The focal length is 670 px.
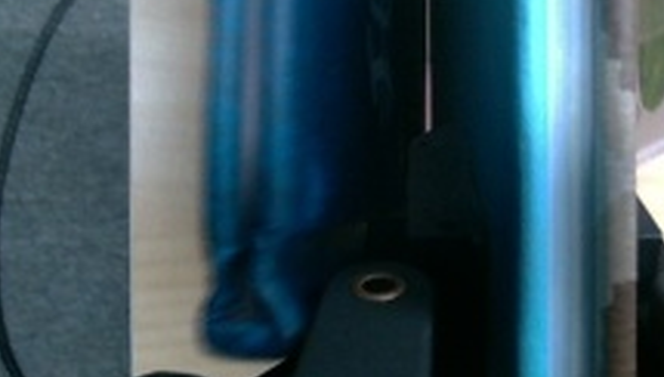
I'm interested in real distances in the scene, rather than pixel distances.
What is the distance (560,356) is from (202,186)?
0.273 m

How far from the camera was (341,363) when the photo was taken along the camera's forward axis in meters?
0.064

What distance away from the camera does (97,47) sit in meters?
0.941

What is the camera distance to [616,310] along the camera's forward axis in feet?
0.197

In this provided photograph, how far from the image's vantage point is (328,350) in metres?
0.066

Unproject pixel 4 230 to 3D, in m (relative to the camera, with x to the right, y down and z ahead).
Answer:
(-0.397, 0.051, 0.896)

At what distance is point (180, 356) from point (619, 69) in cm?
28.4

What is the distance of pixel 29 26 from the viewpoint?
3.026 ft

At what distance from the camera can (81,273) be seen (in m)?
0.912

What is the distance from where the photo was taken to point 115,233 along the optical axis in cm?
92.5

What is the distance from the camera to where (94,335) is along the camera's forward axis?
90.9 cm

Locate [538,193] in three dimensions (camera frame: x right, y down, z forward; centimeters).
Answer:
(2.0, 0.0, 6.3)

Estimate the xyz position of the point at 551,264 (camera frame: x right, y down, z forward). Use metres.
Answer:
(0.021, 0.007, 0.062)

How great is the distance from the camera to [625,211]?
60 millimetres
